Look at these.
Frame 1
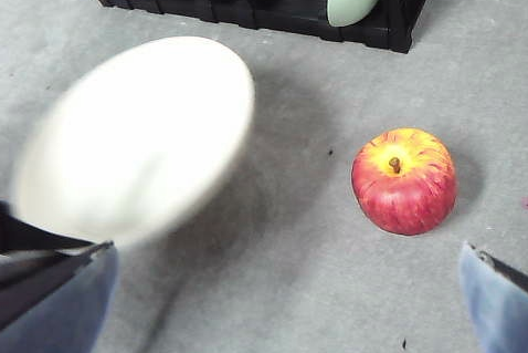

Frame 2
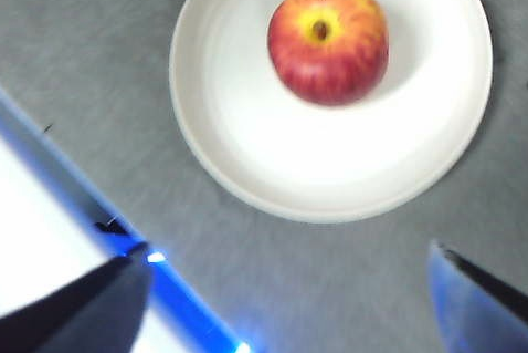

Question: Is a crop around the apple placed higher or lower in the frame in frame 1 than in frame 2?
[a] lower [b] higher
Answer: a

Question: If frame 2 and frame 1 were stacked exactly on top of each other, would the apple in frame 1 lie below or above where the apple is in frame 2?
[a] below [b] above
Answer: a

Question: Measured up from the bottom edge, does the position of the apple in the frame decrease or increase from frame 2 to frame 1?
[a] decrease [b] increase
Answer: a

